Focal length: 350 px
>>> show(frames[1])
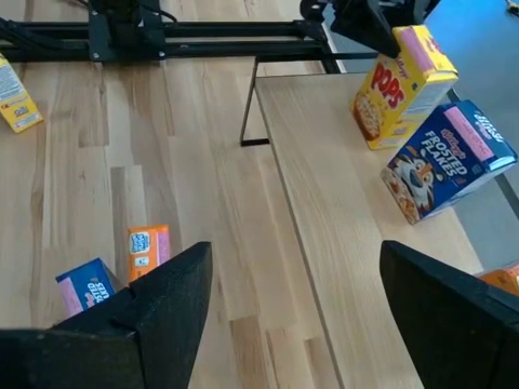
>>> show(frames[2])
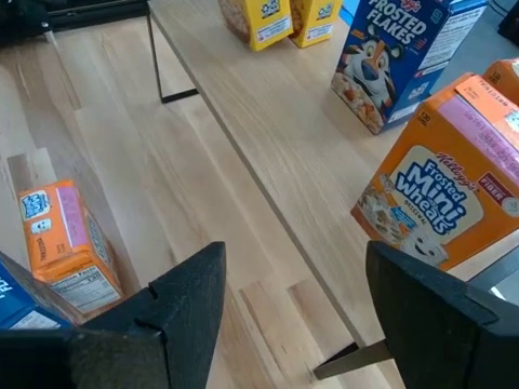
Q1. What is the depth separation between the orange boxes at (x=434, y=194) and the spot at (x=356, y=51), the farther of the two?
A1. 0.113 m

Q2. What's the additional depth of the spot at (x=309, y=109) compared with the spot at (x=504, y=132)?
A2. 0.173 m

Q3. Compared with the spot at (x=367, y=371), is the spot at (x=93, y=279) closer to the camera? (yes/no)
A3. Yes

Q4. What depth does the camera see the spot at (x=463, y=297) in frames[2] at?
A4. 0.067 m

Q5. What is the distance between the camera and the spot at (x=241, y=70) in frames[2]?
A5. 0.339 m

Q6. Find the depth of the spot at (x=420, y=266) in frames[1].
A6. 0.083 m

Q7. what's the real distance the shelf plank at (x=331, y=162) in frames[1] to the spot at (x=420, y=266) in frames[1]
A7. 0.337 m

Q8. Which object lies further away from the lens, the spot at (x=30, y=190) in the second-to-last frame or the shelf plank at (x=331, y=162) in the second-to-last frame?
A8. The spot at (x=30, y=190) in the second-to-last frame

